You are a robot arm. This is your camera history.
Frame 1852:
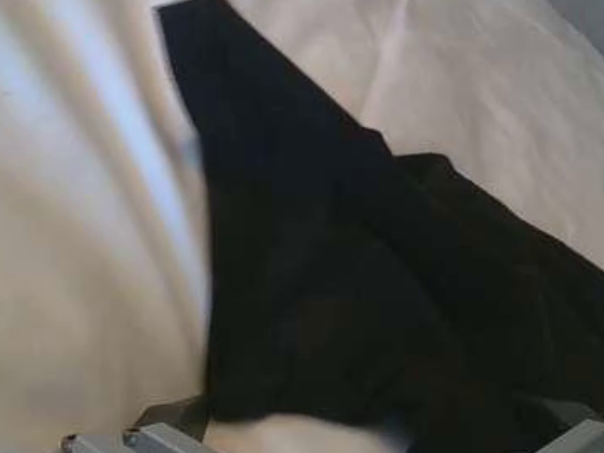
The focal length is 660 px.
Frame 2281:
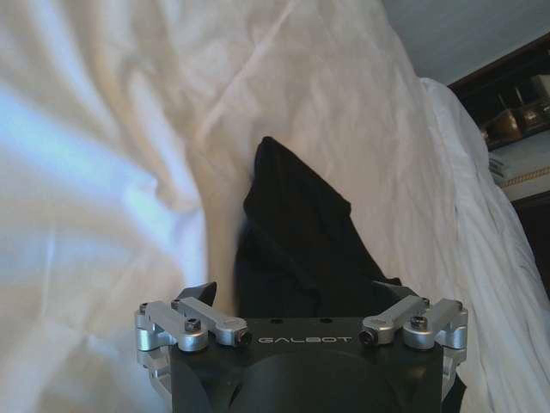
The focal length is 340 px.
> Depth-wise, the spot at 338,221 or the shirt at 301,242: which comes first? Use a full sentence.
Of the two, the spot at 338,221 and the shirt at 301,242, the one nearest the camera is the shirt at 301,242.
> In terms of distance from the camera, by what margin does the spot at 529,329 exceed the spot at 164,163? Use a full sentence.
The front-to-back separation from the spot at 164,163 back to the spot at 529,329 is 24.5 inches.
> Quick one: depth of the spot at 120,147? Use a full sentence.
From where the picture was taken, the spot at 120,147 is about 9.0 inches away.
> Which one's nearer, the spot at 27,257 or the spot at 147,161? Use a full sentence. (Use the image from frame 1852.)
When the spot at 27,257 and the spot at 147,161 are compared by distance to the camera, the closer is the spot at 27,257.
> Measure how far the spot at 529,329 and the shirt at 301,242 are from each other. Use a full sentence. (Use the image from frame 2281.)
The direct distance between the spot at 529,329 and the shirt at 301,242 works out to 33.6 inches.
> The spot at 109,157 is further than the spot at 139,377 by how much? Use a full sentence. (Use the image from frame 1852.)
The distance from the camera to the spot at 109,157 minus the distance to the spot at 139,377 comes out to 1.4 inches.
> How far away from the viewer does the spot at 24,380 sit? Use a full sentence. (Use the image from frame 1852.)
The spot at 24,380 sits 6.2 inches from the camera.
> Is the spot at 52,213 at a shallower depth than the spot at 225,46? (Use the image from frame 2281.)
Yep
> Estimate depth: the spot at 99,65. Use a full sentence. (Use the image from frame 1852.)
Seen from the camera, the spot at 99,65 lies at a depth of 9.7 inches.
